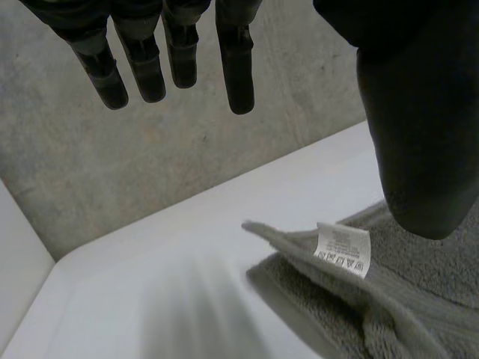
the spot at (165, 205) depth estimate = 58.1 centimeters
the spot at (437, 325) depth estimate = 22.1 centimeters
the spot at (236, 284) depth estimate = 33.1 centimeters
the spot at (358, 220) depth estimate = 35.7 centimeters
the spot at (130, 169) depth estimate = 54.4 centimeters
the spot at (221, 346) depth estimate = 26.7 centimeters
